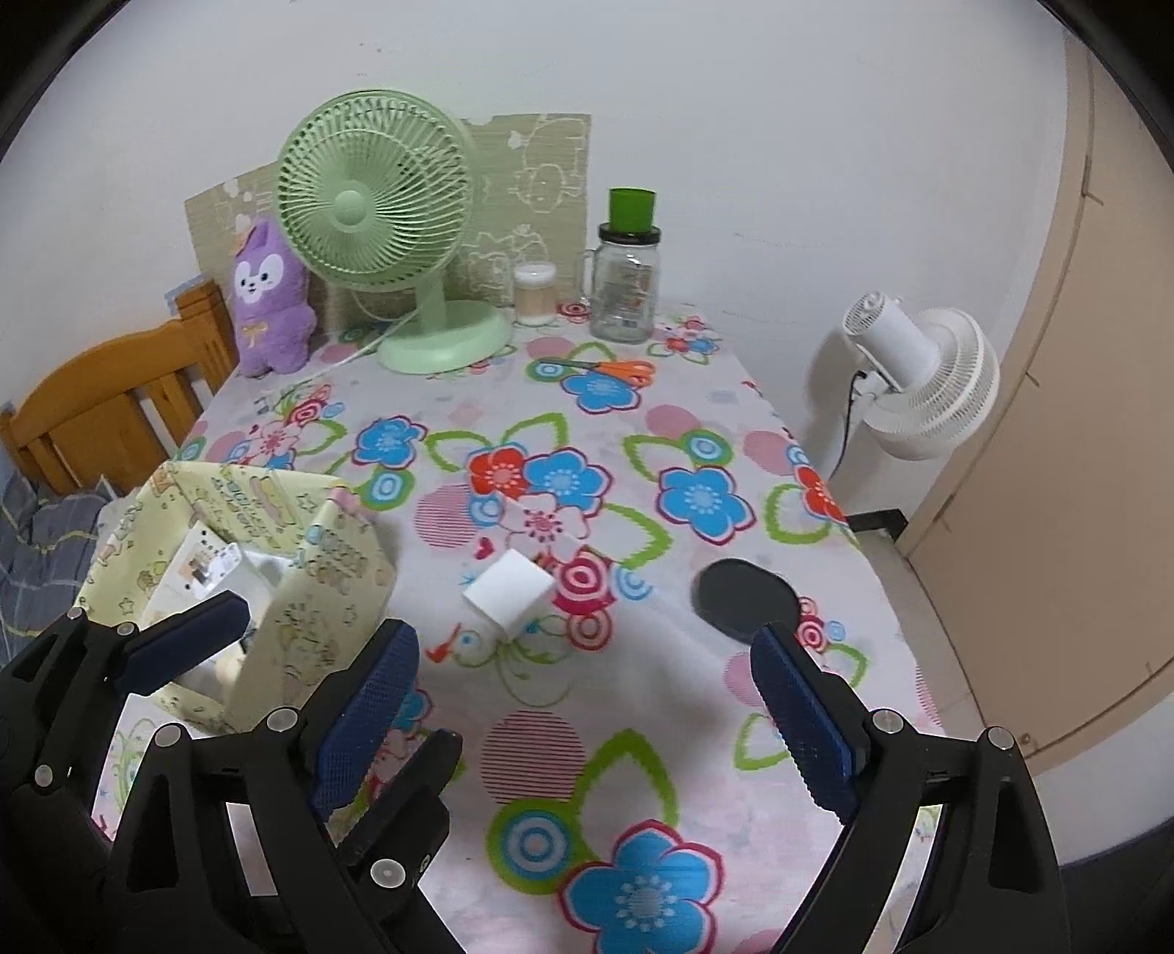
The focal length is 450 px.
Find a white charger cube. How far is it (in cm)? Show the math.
Position in the image: (511, 588)
Opposite edges: (486, 616), (536, 566)
Size in pixels = √((536 − 486)² + (616 − 566)²) = 71 px
True size ≈ 4.4 cm
Distance = focal length × true size ÷ size in pixels = 450 × 4.4 ÷ 71 = 27.9 cm
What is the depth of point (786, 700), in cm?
8.8
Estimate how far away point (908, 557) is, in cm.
116.2
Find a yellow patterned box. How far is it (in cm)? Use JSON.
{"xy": [323, 614], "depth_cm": 20.4}
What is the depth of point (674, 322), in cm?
57.1
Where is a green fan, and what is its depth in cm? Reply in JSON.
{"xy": [376, 173], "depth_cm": 27.5}
